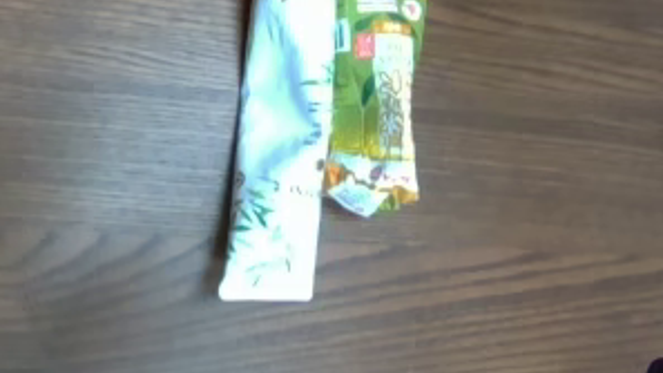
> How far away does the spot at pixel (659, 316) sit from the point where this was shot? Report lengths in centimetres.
54.7 centimetres
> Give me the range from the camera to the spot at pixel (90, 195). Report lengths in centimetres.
41.6 centimetres
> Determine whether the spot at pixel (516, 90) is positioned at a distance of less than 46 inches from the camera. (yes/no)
Yes
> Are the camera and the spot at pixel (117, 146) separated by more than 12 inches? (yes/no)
Yes
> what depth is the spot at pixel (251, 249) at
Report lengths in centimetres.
40.8 centimetres
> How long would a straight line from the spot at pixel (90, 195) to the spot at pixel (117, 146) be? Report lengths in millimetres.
33 millimetres
